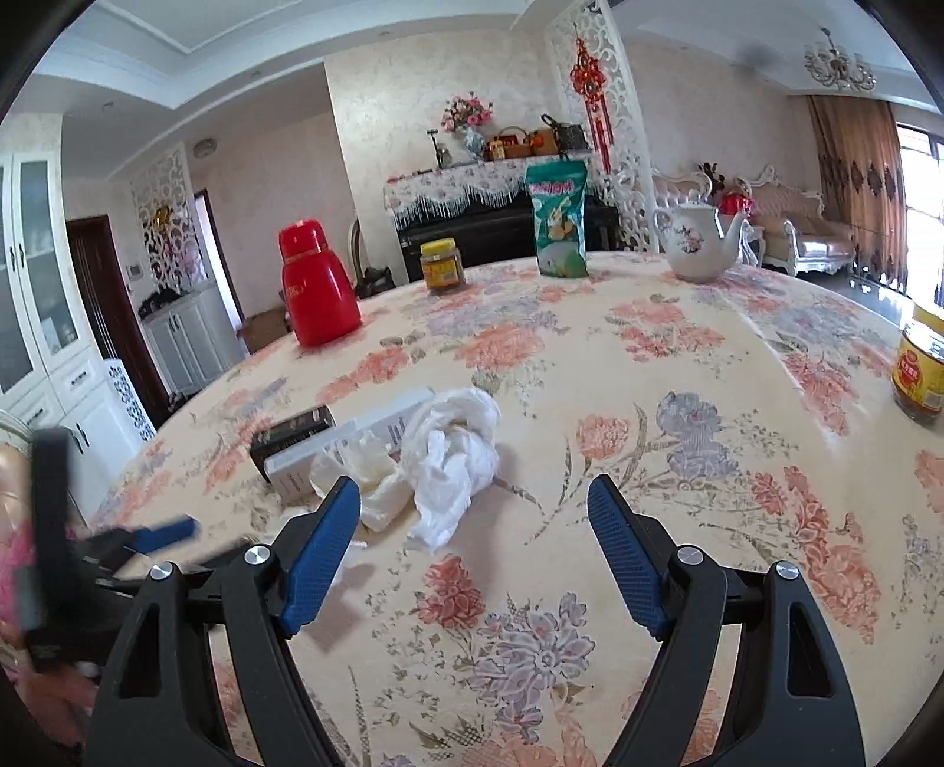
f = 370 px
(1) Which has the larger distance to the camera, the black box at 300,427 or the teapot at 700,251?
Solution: the teapot
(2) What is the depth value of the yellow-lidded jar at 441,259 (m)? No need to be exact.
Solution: 0.73 metres
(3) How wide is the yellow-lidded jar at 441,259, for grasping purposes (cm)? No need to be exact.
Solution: 8 centimetres
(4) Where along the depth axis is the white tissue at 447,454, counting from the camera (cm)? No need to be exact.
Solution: 21 centimetres
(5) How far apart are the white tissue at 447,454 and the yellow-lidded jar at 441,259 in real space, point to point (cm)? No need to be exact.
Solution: 61 centimetres
